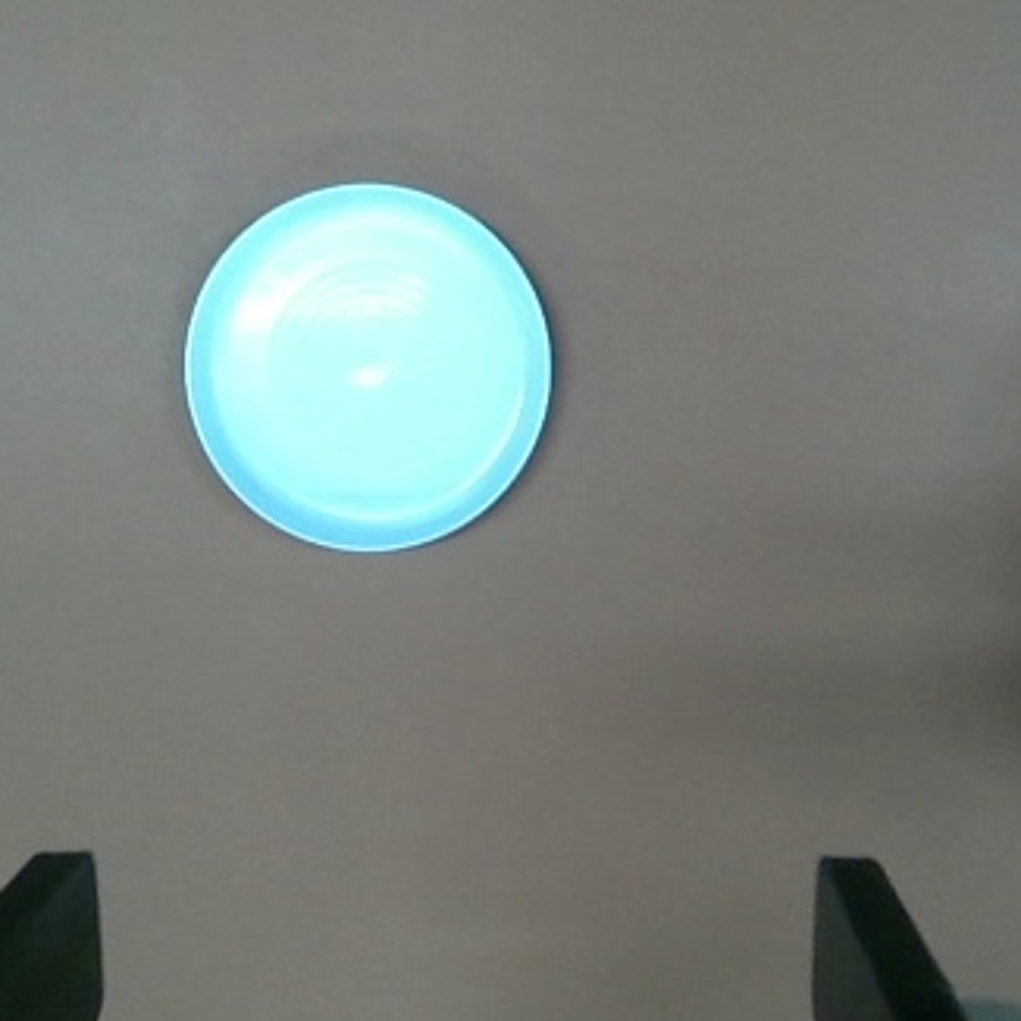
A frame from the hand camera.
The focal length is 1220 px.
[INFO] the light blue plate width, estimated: 18.4 centimeters
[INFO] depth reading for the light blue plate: 62.5 centimeters
